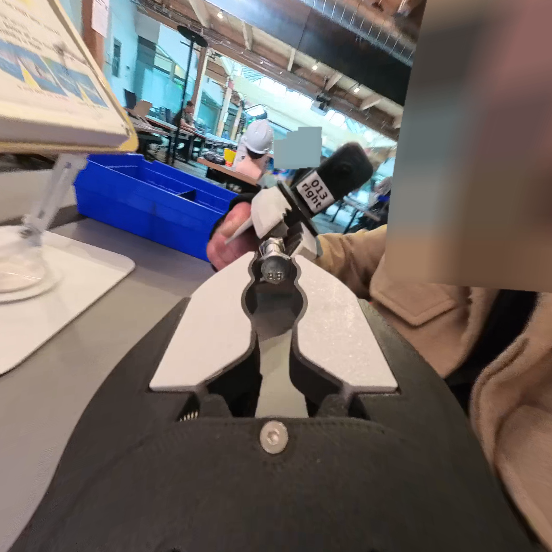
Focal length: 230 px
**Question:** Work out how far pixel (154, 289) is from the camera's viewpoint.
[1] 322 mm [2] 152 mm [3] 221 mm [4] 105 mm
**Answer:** 1

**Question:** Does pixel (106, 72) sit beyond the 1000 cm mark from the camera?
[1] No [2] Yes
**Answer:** 1

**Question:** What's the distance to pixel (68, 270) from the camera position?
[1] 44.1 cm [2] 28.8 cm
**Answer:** 2

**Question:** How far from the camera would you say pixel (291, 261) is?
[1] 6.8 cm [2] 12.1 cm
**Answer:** 2

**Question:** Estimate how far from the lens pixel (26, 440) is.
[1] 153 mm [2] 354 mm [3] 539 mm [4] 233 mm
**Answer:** 1

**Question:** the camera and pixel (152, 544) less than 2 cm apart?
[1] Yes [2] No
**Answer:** 2

